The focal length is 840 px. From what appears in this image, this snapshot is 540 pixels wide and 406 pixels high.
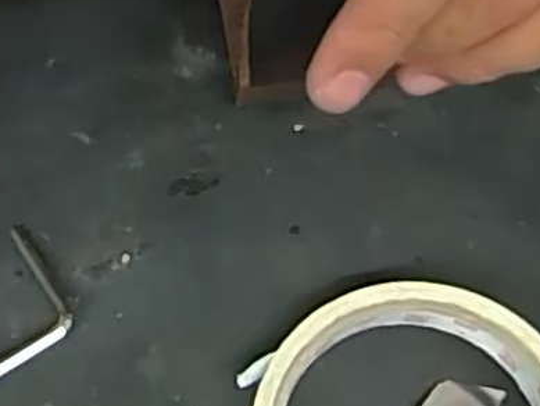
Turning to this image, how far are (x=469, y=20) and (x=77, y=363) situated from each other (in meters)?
0.152

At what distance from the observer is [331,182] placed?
0.283 meters

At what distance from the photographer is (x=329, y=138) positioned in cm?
28.8

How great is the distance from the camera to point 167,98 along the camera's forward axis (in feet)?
0.934

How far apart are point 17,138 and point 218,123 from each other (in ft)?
0.221

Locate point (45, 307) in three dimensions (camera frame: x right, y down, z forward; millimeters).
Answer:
(-70, 33, 257)

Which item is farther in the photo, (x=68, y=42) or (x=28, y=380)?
(x=68, y=42)

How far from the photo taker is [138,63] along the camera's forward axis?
287mm

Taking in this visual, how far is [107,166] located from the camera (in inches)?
10.82

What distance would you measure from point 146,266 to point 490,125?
127 millimetres

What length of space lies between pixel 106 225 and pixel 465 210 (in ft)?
0.385

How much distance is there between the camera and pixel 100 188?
0.893ft

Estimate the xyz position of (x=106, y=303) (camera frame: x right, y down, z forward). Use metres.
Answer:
(-0.051, 0.032, 0.260)

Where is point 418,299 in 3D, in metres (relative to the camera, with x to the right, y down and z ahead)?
(0.042, 0.028, 0.248)

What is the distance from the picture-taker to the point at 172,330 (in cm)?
25.9

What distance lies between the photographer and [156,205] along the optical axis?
27.4 centimetres

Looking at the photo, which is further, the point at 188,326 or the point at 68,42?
the point at 68,42

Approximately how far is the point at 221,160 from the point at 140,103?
0.034 metres

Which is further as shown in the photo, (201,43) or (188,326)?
(201,43)

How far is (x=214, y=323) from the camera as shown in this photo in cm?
26.1

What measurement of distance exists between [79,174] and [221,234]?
0.050 meters
